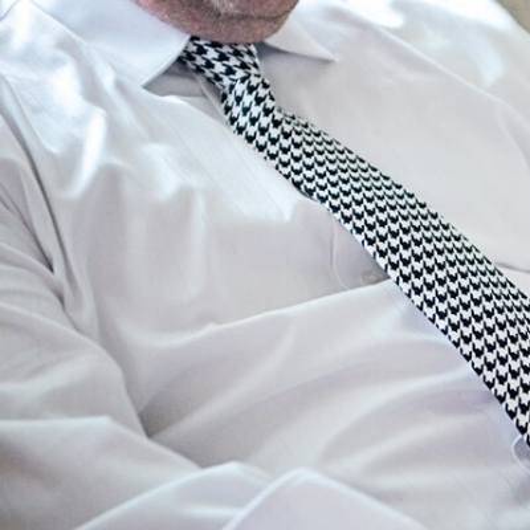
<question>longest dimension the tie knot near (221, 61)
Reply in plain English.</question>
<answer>around 0.06 m</answer>
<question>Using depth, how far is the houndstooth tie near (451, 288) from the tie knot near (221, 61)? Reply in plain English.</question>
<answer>It's about 0.24 m.</answer>
